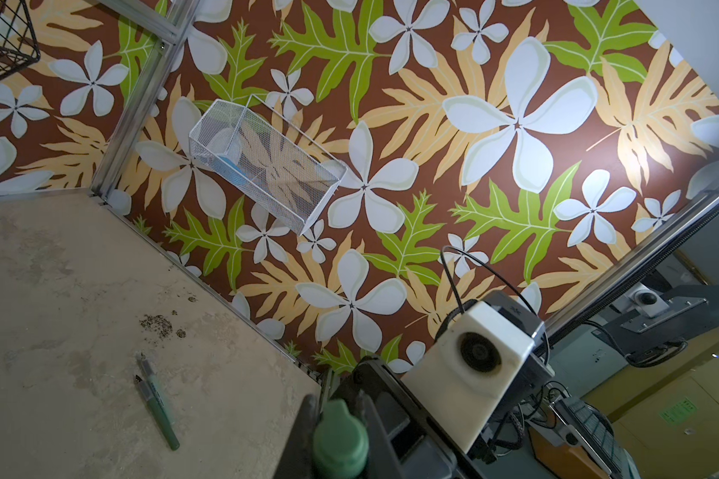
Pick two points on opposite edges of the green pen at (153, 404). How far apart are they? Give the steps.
True size ≈ 12.2 cm
Endpoints: (137, 375), (177, 448)
Size in the image = √((177 - 137)² + (448 - 375)²) = 83 px
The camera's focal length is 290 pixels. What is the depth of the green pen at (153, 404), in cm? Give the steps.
Depth = focal length · true size / size in the image = 290 · 12.2 / 83 = 42.6 cm
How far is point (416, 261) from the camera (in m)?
0.664
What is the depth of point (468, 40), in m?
0.537
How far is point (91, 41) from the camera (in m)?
0.493
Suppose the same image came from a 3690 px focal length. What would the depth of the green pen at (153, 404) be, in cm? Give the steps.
Depth = focal length · true size / size in the image = 3690 · 12.2 / 83 = 542.4 cm
